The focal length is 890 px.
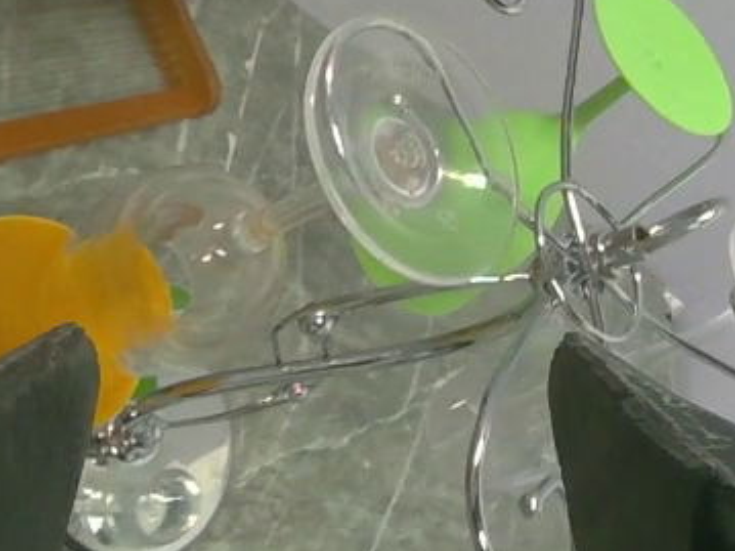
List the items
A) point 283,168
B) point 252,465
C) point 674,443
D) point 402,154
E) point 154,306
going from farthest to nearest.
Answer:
point 283,168, point 252,465, point 154,306, point 402,154, point 674,443

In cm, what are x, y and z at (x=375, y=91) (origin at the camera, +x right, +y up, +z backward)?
(0.2, 4.4, -21.1)

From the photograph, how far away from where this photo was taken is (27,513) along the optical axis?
11.9 centimetres

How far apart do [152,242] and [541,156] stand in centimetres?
18.1

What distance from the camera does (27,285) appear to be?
329 millimetres

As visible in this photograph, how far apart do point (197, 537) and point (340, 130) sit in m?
0.384

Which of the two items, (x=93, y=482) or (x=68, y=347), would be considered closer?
(x=68, y=347)

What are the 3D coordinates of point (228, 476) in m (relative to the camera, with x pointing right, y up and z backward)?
(-0.083, -0.120, -0.533)

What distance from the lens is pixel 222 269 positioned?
275 millimetres

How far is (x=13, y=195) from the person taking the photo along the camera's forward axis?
50.6 centimetres

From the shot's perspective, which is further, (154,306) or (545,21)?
(545,21)

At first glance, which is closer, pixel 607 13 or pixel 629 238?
pixel 629 238

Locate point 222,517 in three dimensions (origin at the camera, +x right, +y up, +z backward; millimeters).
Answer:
(-88, -145, -538)

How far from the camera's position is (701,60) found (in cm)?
35.2

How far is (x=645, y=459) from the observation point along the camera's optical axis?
102 millimetres

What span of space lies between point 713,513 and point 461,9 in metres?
0.695

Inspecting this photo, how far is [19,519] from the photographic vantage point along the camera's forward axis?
116 millimetres

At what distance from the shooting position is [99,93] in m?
0.566

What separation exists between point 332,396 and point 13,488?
52.1cm

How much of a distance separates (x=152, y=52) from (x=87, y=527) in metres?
0.320

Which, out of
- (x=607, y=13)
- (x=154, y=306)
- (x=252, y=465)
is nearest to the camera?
(x=154, y=306)

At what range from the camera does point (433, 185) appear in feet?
0.712

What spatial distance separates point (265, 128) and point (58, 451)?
0.555 metres
